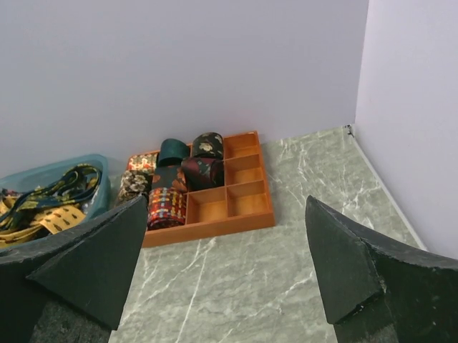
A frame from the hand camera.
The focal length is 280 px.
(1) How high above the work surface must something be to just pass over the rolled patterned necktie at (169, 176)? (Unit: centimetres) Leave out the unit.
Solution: 8.4
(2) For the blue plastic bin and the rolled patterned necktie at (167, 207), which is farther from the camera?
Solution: blue plastic bin
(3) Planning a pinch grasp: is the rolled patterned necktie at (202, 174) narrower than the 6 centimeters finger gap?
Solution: Nope
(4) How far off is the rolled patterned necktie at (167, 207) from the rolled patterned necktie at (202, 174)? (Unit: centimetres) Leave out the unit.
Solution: 9.9
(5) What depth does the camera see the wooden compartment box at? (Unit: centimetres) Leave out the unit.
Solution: 61.9
